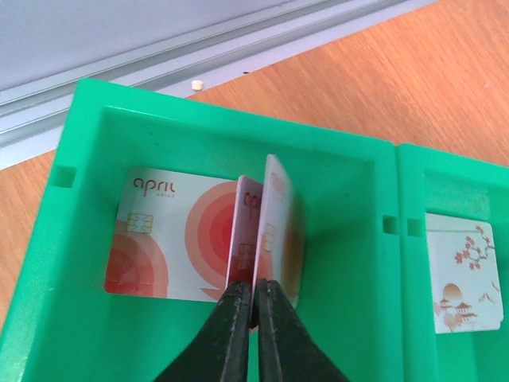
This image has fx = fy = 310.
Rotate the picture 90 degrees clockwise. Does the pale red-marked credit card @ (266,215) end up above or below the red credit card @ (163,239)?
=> below
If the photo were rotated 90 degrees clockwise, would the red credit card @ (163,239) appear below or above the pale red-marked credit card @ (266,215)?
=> above
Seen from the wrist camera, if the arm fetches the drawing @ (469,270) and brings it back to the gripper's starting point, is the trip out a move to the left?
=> no
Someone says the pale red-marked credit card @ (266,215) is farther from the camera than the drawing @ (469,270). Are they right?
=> no
